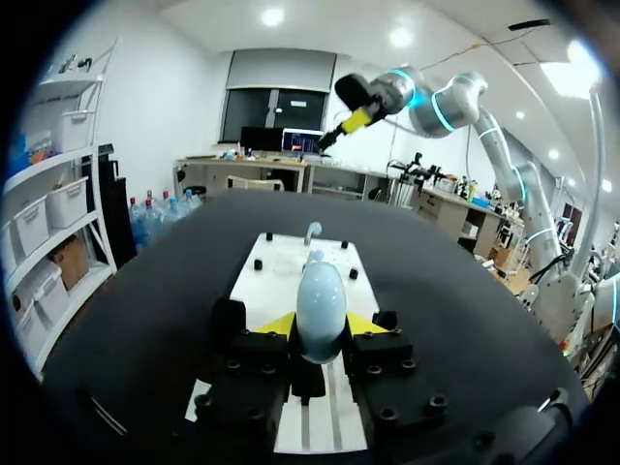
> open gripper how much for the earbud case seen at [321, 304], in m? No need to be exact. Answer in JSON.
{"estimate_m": 0.03}
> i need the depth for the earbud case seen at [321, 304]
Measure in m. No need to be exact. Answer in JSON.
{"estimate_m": 0.10}
